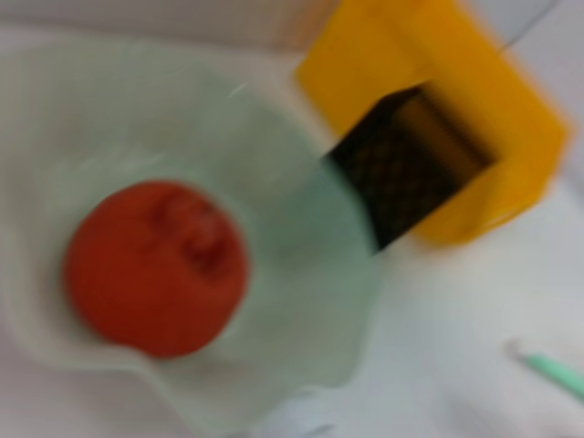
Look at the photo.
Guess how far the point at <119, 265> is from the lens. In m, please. 0.242 m
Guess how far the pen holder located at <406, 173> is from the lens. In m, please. 0.355 m
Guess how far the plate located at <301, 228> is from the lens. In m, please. 0.349 m
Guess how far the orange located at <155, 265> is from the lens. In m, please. 0.246 m
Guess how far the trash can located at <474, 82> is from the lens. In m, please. 0.519 m
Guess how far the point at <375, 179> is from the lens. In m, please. 0.365 m
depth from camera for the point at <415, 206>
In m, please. 0.355 m
